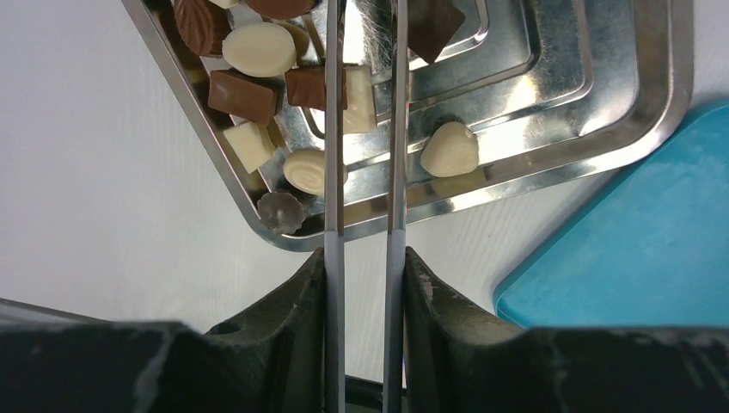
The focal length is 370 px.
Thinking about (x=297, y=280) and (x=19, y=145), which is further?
(x=19, y=145)

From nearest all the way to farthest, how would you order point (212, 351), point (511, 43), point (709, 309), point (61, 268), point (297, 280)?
point (212, 351) → point (297, 280) → point (511, 43) → point (709, 309) → point (61, 268)

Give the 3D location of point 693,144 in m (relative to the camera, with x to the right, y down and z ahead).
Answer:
(0.175, -0.034, 0.200)

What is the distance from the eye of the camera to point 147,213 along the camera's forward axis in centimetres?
26.6

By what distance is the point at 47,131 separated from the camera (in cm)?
24.5

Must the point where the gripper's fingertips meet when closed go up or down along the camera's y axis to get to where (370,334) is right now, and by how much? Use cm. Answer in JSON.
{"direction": "down", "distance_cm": 8.0}

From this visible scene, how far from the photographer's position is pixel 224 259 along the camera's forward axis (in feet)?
0.904

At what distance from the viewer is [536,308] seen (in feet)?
0.846

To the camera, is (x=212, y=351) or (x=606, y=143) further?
(x=606, y=143)

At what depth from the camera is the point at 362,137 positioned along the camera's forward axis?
221mm

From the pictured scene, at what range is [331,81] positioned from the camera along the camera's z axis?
127mm

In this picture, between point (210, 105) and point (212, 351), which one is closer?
point (212, 351)

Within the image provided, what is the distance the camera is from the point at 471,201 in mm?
220

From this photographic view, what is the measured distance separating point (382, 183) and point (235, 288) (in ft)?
0.482

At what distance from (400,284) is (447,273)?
0.153m

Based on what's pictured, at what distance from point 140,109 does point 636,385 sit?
0.890ft

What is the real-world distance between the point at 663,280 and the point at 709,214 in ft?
0.162

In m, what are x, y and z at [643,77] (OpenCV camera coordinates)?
(0.140, -0.067, 0.188)

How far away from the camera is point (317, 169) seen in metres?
0.218

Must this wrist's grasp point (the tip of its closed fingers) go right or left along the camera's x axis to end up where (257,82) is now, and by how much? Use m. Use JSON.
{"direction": "left", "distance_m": 0.059}

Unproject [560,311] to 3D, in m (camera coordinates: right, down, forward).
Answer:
(0.132, 0.072, 0.256)

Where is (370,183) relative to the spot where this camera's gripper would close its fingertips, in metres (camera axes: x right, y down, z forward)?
(0.002, -0.034, 0.085)

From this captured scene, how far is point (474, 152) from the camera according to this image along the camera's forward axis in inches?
8.01

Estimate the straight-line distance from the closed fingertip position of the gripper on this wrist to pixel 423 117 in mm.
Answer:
99

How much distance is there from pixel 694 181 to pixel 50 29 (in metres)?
0.381

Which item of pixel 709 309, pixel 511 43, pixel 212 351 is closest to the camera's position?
pixel 212 351

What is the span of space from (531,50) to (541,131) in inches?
1.73
